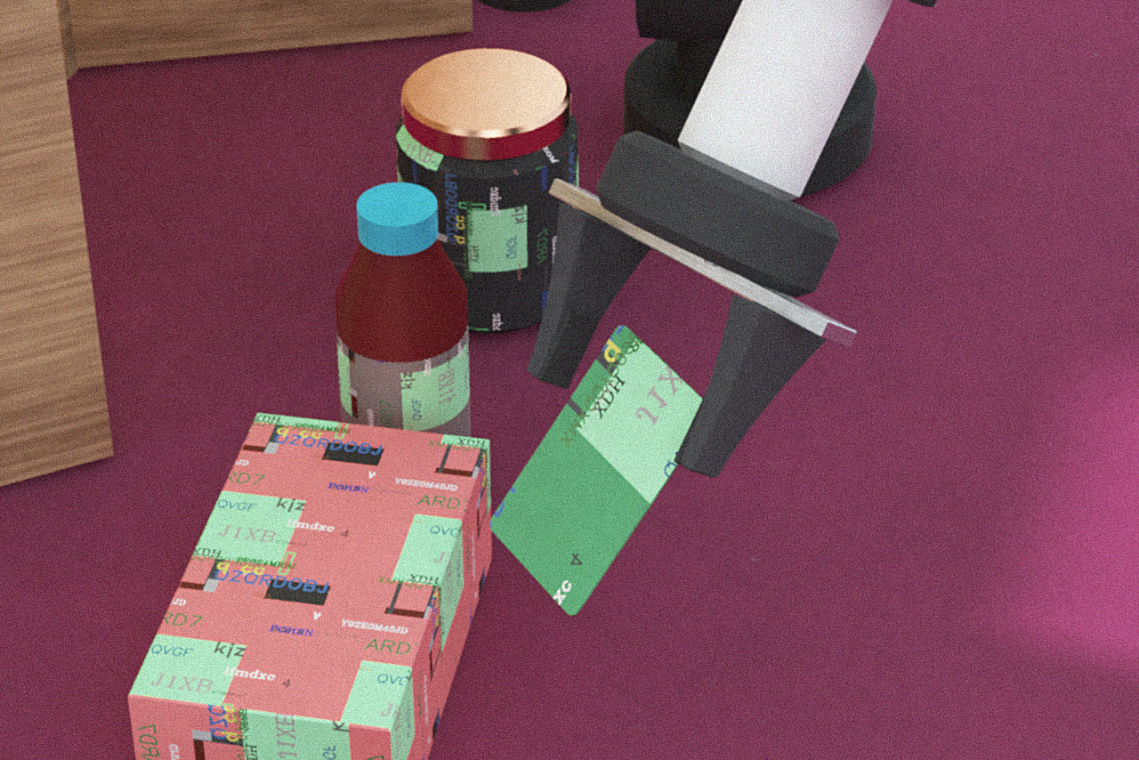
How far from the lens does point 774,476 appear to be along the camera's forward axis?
1.10 m

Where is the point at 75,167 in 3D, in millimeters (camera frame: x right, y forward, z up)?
(-186, 1021, 80)

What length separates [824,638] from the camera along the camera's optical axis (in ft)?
3.35

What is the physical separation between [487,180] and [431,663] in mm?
249

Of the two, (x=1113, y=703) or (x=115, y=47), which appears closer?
(x=1113, y=703)

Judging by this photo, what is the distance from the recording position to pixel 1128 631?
1.02 m

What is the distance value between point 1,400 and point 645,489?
304 millimetres

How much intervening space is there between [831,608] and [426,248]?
206 mm

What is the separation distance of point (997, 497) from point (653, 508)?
0.14m

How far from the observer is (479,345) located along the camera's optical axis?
1170mm

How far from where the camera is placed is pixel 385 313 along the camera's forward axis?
3.328 ft

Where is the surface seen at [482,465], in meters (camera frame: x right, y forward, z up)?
(-0.032, 1.013, -0.032)

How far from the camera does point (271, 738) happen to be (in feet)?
2.98

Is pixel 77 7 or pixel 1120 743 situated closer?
pixel 1120 743

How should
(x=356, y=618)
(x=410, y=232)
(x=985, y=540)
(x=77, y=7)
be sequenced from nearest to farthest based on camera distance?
(x=356, y=618) < (x=410, y=232) < (x=985, y=540) < (x=77, y=7)

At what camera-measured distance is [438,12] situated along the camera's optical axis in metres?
1.37

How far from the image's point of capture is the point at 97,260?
1.22 meters

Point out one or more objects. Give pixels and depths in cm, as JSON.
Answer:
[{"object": "jar", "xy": [492, 173], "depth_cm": 112.3}, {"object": "box", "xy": [321, 599], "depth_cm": 94.7}]
